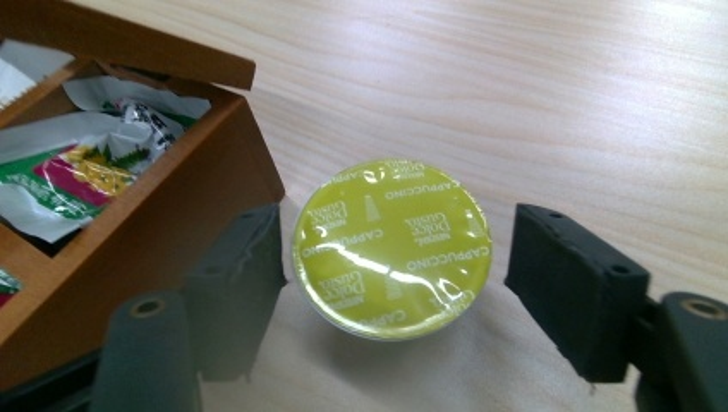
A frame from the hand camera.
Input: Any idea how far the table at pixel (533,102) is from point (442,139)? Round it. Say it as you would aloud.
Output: five centimetres
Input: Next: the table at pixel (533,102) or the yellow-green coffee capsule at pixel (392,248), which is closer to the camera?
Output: the yellow-green coffee capsule
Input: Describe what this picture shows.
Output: A round green-topped capsule sits on a light wooden table between two dark gripper fingers, next to a brown box of small packets.
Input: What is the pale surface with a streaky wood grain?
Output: A wooden table top
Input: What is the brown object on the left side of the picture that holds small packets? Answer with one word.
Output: Box
